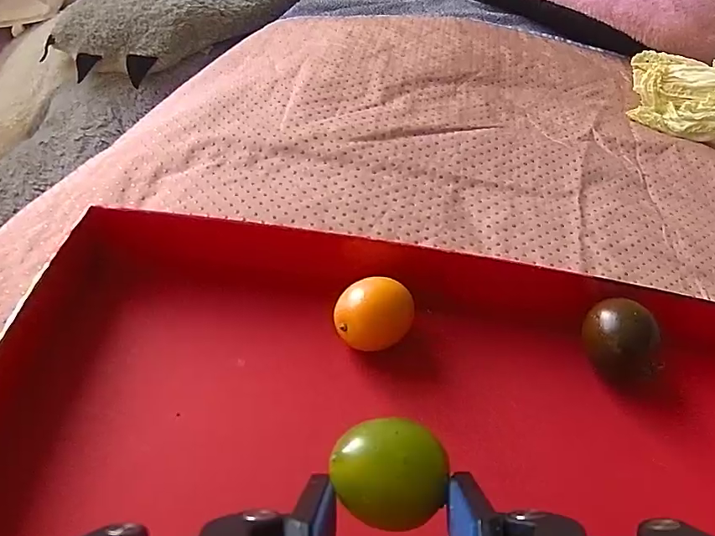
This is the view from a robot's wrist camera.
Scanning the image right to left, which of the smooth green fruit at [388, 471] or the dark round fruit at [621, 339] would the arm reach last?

The smooth green fruit

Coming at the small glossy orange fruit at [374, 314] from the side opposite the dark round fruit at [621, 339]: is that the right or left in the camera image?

Left

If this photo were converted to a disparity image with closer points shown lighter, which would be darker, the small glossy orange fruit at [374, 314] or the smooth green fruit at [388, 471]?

The small glossy orange fruit

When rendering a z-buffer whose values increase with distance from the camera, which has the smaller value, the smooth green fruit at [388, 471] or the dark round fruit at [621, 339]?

The smooth green fruit

